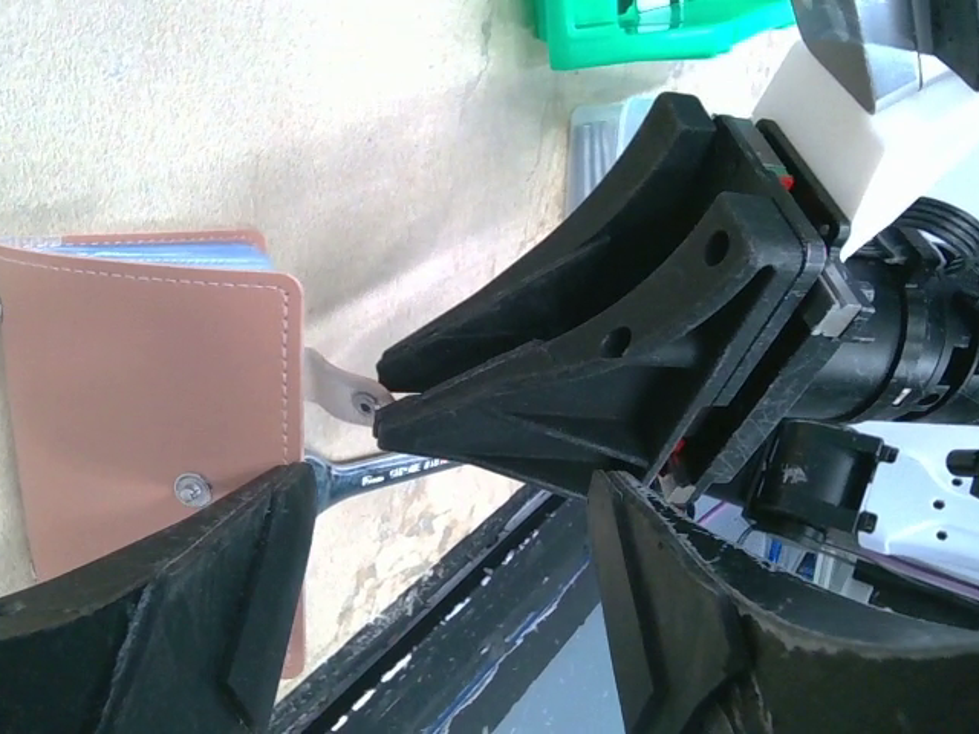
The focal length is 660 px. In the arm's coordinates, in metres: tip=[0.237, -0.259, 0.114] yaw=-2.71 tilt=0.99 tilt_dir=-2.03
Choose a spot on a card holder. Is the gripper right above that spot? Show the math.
Card holder: pixel (153, 320)
Where the gripper would land: (212, 385)
Error right in the image ~ -0.034 m
Error up in the image ~ 0.033 m
Image right, in the arm's axes = (cos(yaw), sin(yaw)) = (cos(-2.71), sin(-2.71)) = (-0.908, -0.418)
Image up, in the arm's axes = (-sin(yaw), cos(yaw)) = (0.418, -0.908)
Move = error right * image right + error up * image up = -0.034 * (-0.908, -0.418) + 0.033 * (0.418, -0.908) = (0.045, -0.016) m
Target = tip + move = (0.237, -0.259) + (0.045, -0.016) = (0.282, -0.275) m
Length of the move = sqrt(0.045**2 + (-0.016)**2) = 0.048 m
Lined up (within 0.02 m)? 0.048 >= 0.02, so no
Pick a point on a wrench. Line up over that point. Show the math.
Wrench: pixel (355, 477)
Where the gripper would land: (212, 385)
Error right in the image ~ 0.056 m
Error up in the image ~ -0.052 m
Image right, in the arm's axes = (cos(yaw), sin(yaw)) = (cos(-2.71), sin(-2.71)) = (-0.908, -0.418)
Image up, in the arm's axes = (-sin(yaw), cos(yaw)) = (0.418, -0.908)
Move = error right * image right + error up * image up = 0.056 * (-0.908, -0.418) + (-0.052) * (0.418, -0.908) = (-0.073, 0.024) m
Target = tip + move = (0.237, -0.259) + (-0.073, 0.024) = (0.164, -0.235) m
Length of the move = sqrt((-0.073)**2 + 0.024**2) = 0.077 m
Lined up before moving (within 0.02 m)? 0.077 >= 0.02, so no
